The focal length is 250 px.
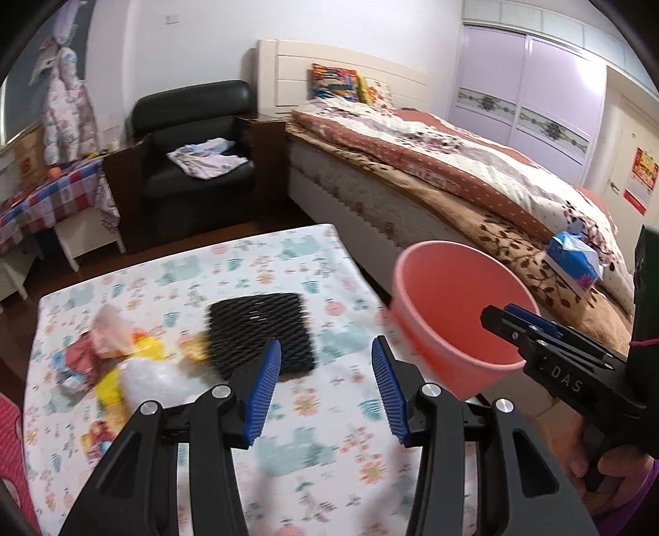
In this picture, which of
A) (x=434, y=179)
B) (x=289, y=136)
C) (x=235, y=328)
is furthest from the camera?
(x=289, y=136)

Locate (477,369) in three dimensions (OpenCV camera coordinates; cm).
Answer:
(14.3, 8.5, 20.3)

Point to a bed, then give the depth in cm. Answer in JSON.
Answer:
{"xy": [474, 182], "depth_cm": 52.3}

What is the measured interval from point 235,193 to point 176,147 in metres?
0.55

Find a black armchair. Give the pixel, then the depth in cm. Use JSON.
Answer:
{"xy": [194, 161], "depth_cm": 97.0}

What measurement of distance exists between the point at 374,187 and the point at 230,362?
706 millimetres

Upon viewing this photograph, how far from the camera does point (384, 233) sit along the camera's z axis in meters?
0.79

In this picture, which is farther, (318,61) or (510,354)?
(318,61)

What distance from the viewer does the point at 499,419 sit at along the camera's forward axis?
5.7cm

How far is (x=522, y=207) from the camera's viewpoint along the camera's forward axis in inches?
17.73

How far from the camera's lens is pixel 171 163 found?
1001 mm

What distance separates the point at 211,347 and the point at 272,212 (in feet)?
3.98

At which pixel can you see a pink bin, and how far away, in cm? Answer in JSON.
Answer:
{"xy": [457, 313], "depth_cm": 40.2}

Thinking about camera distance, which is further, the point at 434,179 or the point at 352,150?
the point at 352,150

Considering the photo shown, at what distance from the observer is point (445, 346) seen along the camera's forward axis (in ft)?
0.71

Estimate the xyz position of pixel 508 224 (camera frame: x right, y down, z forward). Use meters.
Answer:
(0.442, -0.135, 0.497)

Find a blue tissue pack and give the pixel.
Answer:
[573, 264]

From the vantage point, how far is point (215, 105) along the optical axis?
1.18 meters

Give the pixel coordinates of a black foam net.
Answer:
(262, 334)

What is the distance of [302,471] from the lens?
0.16 meters

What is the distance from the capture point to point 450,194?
58.6 cm

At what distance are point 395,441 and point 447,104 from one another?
10.758 ft

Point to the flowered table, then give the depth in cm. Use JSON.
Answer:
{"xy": [288, 450], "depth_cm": 17.1}
